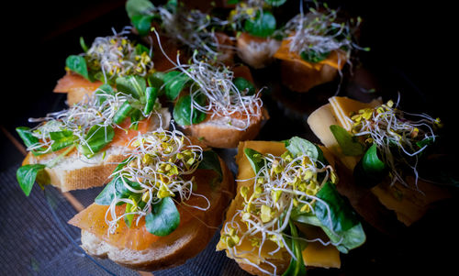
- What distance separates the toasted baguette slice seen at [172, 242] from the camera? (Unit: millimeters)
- approx. 223 millimeters
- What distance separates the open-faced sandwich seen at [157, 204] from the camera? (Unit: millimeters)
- approx. 215 millimeters
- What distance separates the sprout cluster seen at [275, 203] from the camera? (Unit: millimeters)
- approx. 211 millimeters
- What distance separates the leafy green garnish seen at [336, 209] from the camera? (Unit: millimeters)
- approx. 198 millimeters
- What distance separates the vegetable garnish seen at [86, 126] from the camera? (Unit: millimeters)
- approx. 255 millimeters
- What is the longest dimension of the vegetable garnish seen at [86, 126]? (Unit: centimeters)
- approx. 8.5 centimeters
